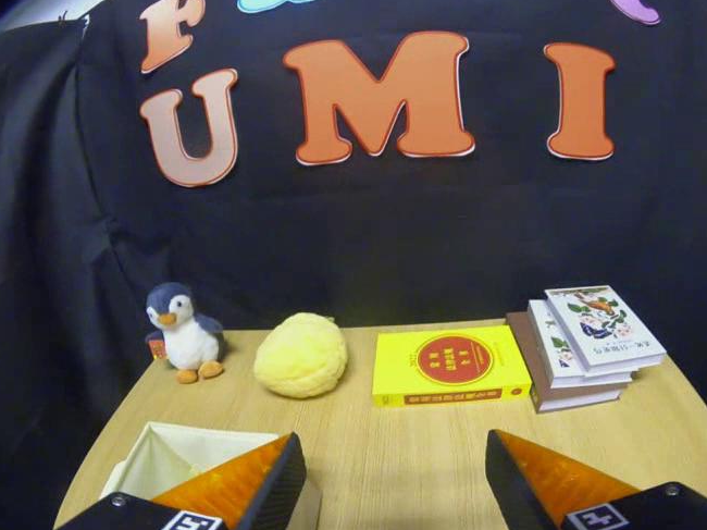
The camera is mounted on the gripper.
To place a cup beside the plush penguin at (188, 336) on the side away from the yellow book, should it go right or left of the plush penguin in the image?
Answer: left
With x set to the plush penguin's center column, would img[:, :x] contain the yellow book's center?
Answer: no
